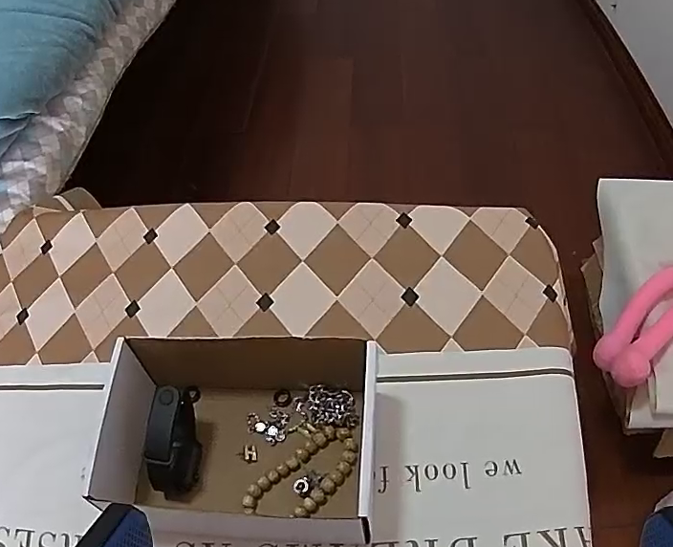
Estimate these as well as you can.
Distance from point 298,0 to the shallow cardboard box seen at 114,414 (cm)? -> 174.5
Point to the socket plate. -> Not visible
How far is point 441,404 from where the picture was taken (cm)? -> 42.6
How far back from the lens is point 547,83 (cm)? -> 144.3
